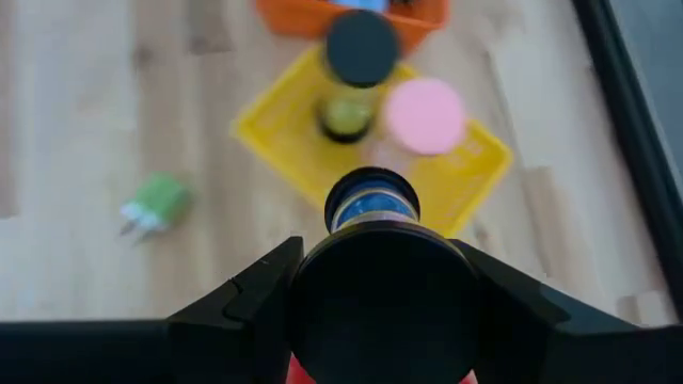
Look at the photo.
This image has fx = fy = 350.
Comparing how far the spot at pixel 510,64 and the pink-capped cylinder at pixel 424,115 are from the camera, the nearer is the pink-capped cylinder at pixel 424,115.
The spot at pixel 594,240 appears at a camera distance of 0.288 m.
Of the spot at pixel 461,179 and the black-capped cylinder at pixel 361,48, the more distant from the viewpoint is the spot at pixel 461,179.
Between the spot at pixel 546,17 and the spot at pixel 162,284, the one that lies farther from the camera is the spot at pixel 546,17.
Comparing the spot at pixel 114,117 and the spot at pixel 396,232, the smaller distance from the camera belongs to the spot at pixel 396,232.
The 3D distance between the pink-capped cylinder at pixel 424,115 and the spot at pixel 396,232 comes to 0.127 m.
